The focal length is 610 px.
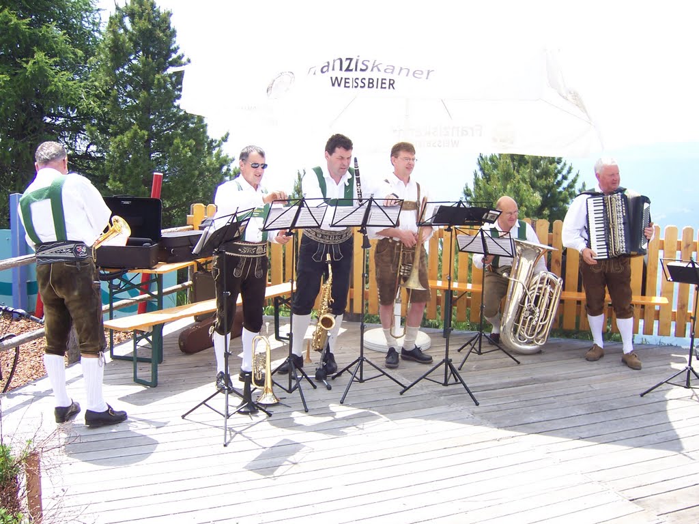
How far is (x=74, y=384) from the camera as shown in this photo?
17.1 feet

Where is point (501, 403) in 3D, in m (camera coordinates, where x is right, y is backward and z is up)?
(1.22, -4.93, -1.14)

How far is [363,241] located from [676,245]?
3.82m

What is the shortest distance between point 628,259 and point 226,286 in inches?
154

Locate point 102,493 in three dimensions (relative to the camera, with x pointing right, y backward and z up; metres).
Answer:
(-1.38, -3.44, -1.30)

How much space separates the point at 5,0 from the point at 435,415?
84.8 ft

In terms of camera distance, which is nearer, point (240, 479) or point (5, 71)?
point (240, 479)

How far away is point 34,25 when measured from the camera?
24578 mm

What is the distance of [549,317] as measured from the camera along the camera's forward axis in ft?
19.9

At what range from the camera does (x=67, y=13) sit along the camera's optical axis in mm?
25047

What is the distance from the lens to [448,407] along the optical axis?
15.8 feet

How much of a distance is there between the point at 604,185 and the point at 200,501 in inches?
179

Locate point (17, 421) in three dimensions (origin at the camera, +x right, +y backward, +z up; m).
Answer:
(-2.37, -4.38, -1.14)

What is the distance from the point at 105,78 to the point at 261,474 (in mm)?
17590

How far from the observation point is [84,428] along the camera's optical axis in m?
4.33

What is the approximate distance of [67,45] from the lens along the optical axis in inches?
935

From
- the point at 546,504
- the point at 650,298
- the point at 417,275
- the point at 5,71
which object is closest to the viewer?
the point at 546,504

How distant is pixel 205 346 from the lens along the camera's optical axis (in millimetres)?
6277

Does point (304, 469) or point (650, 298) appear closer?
point (304, 469)

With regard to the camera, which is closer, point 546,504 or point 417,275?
point 546,504

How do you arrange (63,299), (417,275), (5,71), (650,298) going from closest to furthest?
(63,299) → (417,275) → (650,298) → (5,71)

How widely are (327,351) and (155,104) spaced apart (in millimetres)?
15014

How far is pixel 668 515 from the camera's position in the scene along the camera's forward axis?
333 centimetres
